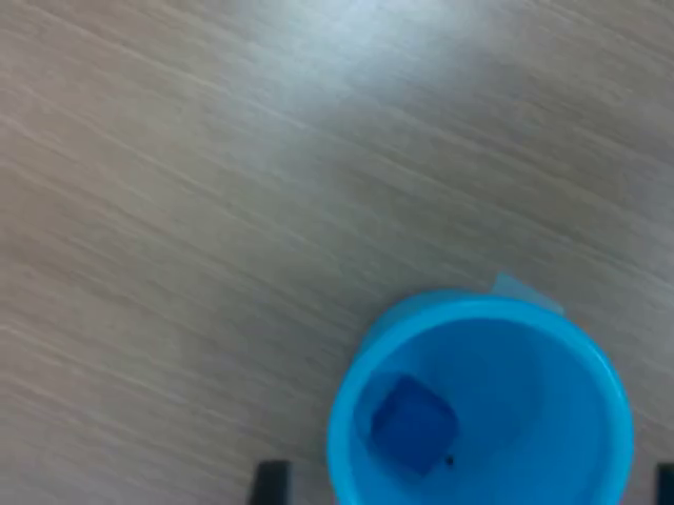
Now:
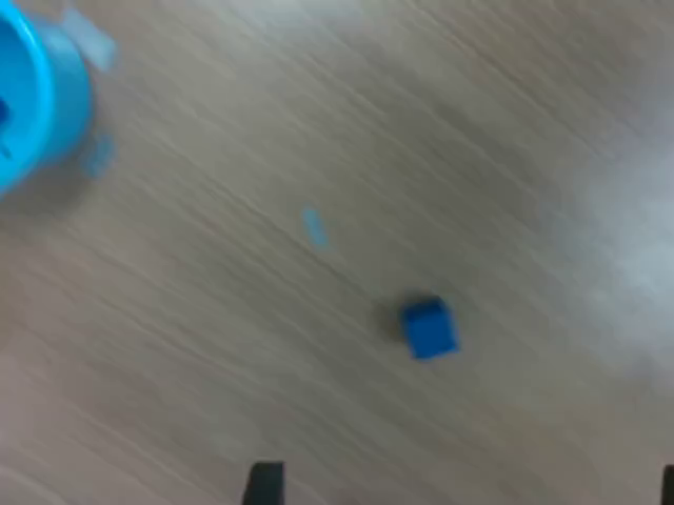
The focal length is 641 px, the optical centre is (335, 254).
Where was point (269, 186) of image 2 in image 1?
out of view
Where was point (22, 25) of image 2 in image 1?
[603, 366]
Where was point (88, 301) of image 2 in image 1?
out of view
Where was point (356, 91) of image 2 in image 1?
out of view
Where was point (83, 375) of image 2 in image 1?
out of view
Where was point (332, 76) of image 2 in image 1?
out of view
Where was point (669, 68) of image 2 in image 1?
out of view
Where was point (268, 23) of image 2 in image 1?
out of view
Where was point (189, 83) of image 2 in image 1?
[663, 343]
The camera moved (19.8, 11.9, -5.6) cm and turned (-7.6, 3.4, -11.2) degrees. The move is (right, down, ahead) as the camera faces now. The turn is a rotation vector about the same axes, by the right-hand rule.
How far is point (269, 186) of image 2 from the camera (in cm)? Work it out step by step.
Match in image 1: out of view, so can't triangulate
Depth ≈ 36.5 cm
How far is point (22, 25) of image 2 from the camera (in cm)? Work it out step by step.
Match in image 1: (603, 366)
Lens distortion: small
With the camera's turn undone = (603, 366) rotated by (7.6, -3.4, 11.2) degrees = (538, 323)
Shift in x = 538 - 22 = 516 px
Pixels from centre = 538 - 335 = 203 px
Depth = (focal length × move right - pixels from centre × move ahead) / shift = (641 × 19.8 - 203 × (-5.6)) / 516 = (12691.8 - (-1136.8)) / 516 = 13828.6 / 516 = 26.8 cm
